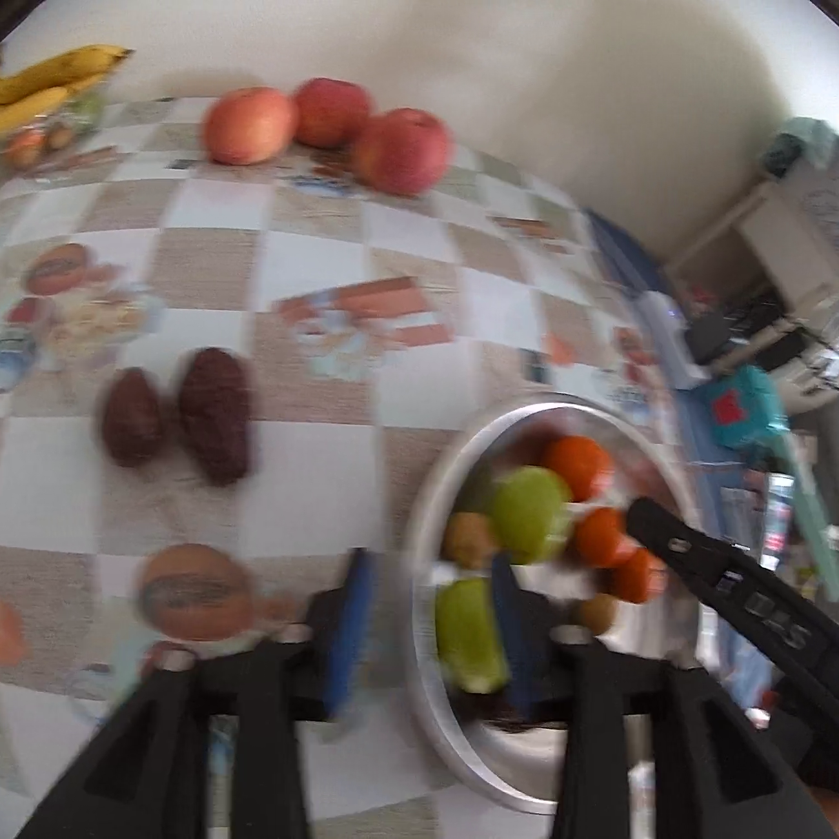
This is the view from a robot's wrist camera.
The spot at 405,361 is 0.0 centimeters above the table.
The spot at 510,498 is 2.5 centimeters above the table.
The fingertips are 4.7 centimeters off the table.
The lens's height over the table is 16.9 centimeters.
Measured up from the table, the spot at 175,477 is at 0.0 centimeters.
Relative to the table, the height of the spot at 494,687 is 2.4 centimeters.
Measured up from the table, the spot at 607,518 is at 2.7 centimeters.
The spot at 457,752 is 3.7 centimeters above the table.
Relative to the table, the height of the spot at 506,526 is 2.4 centimeters.
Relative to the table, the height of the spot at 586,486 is 2.5 centimeters.
